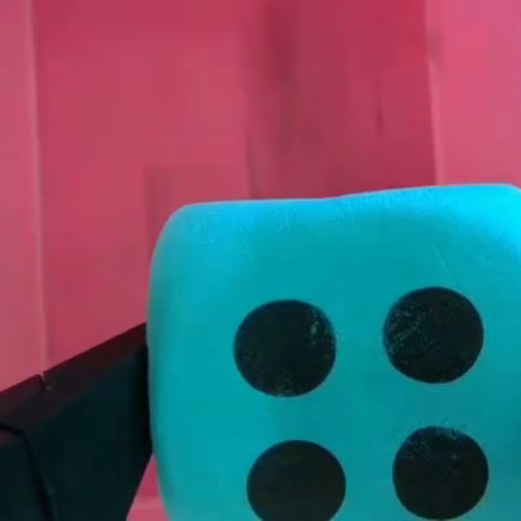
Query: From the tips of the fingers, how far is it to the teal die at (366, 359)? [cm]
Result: That's about 3.2cm.
